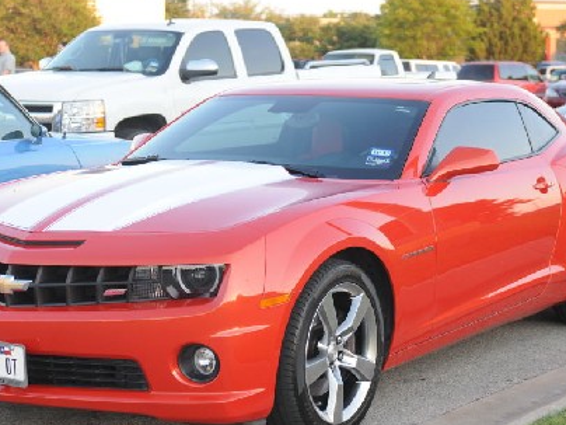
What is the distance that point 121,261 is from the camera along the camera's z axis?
16.0 ft

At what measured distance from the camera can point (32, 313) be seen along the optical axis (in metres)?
4.94

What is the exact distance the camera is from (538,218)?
6.81m

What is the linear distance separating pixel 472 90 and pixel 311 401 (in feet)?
7.90

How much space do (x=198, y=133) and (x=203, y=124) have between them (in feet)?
0.33

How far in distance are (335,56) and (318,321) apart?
2655 cm

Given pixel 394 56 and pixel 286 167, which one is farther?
pixel 394 56

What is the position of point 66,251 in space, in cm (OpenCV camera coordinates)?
(-86, 16, 496)

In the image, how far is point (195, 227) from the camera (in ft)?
16.6

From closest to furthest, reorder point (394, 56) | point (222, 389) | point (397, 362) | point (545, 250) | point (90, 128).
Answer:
point (222, 389) → point (397, 362) → point (545, 250) → point (90, 128) → point (394, 56)

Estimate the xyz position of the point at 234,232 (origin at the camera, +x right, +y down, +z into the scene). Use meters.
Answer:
(-0.19, 0.08, 5.01)

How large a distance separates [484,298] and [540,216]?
0.73 m

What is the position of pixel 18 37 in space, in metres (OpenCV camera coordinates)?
(-11.01, -7.30, 52.03)

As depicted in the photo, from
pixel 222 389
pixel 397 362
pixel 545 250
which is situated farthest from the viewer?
pixel 545 250

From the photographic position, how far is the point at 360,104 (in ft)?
21.4

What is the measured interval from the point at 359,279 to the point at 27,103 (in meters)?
8.07

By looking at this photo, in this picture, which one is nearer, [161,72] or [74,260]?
[74,260]

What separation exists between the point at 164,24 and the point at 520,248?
854cm

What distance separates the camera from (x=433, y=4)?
65.5 meters

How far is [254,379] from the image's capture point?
493cm

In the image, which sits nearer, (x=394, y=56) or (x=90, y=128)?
(x=90, y=128)

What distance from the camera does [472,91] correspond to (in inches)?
269

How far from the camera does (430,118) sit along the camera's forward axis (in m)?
6.34
